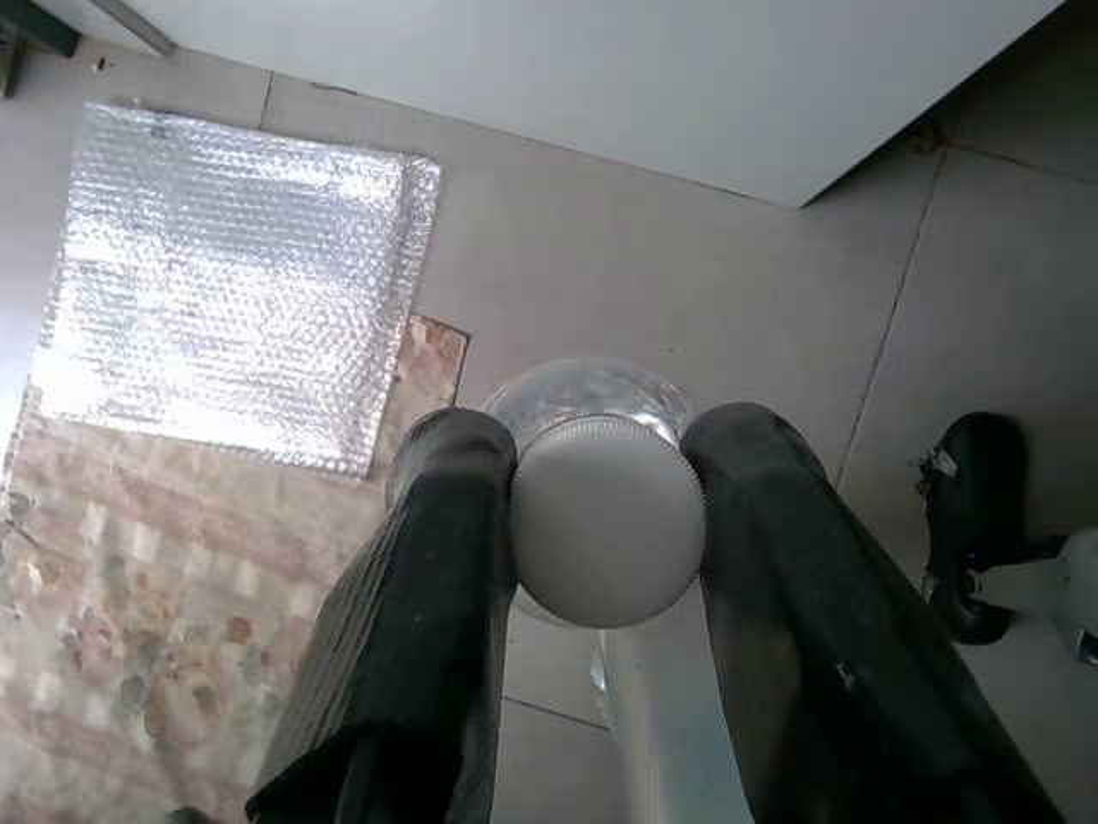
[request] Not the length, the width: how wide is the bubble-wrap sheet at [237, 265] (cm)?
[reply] 32.0
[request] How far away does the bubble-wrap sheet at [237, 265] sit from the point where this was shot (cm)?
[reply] 61.6
